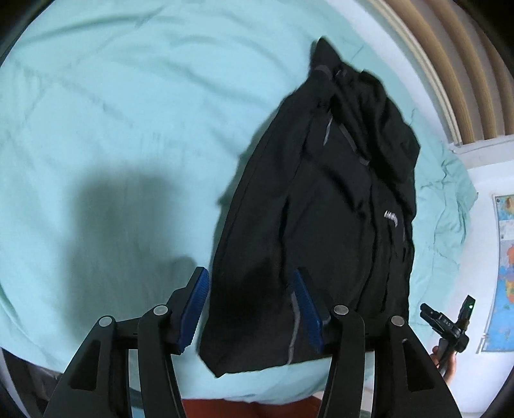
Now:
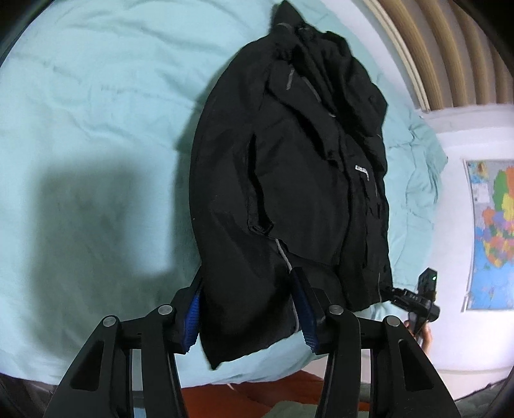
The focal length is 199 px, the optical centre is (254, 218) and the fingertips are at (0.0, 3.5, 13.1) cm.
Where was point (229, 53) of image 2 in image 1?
[271, 106]
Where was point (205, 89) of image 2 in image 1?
[248, 147]
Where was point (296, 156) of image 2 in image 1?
[328, 213]
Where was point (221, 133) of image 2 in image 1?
[258, 199]
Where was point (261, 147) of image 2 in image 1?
[292, 211]
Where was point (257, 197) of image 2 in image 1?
[281, 260]
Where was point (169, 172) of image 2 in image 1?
[211, 227]
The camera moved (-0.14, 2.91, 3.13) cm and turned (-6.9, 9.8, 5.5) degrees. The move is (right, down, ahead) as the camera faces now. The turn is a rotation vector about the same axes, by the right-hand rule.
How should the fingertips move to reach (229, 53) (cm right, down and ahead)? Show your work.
Match in image 1: (271, 106)
Lens distortion: too large to triangulate
Depth by eye ≈ 17.7 cm
Right of the camera ≈ -3.0 cm
Down from the camera ≈ -20.0 cm
Offset = (right, down, depth) − fingertips = (-3.0, -20.0, 17.7) − (0.0, 3.5, 13.1) = (-3.0, -23.5, 4.6) cm
Between the fingers? no
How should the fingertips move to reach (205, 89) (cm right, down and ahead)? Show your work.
Match in image 1: (248, 147)
Lens distortion: too large to triangulate
Depth by eye ≈ 16.4 cm
Right of the camera ≈ -4.9 cm
Down from the camera ≈ -13.0 cm
Offset = (right, down, depth) − fingertips = (-4.9, -13.0, 16.4) − (0.0, 3.5, 13.1) = (-4.9, -16.5, 3.3) cm
Between the fingers? no
